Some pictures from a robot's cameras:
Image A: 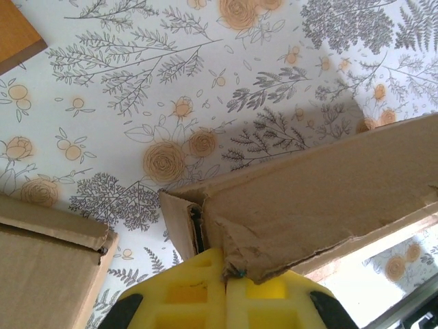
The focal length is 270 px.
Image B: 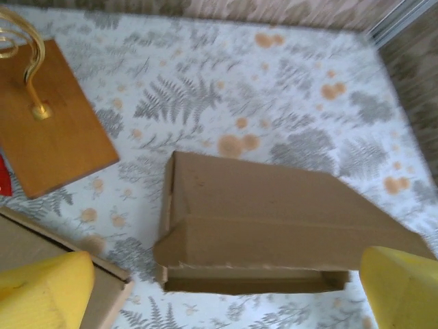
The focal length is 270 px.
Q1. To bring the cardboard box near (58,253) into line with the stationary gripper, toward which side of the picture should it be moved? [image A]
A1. right

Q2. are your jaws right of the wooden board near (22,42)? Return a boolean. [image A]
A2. true

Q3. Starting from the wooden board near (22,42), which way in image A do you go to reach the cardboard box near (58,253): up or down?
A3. down

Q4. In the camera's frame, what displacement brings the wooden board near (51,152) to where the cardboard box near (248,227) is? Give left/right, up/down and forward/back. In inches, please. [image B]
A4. right: 9.7 inches; down: 2.8 inches; back: 4.7 inches

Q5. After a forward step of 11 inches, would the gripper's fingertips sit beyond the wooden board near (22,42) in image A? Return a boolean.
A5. true

